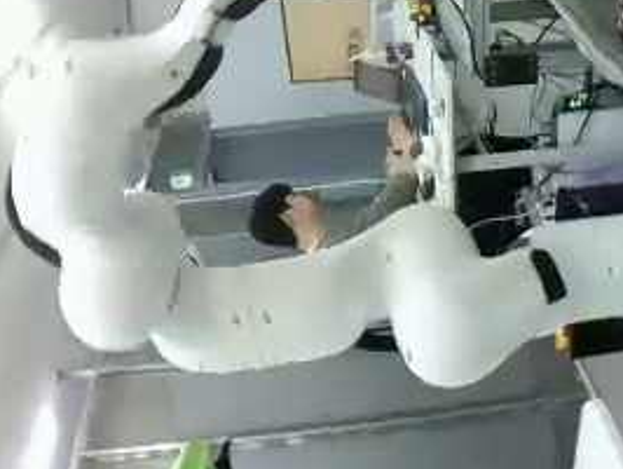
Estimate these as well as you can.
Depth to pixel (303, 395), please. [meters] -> Somewhere near 4.02 meters.
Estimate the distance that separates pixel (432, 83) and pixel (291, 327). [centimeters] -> About 174 centimeters apart.
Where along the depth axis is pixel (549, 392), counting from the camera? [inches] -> It's about 156 inches away.
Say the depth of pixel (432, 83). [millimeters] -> It's about 2446 millimeters away.
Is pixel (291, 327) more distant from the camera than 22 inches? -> Yes
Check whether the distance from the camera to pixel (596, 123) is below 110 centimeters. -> No
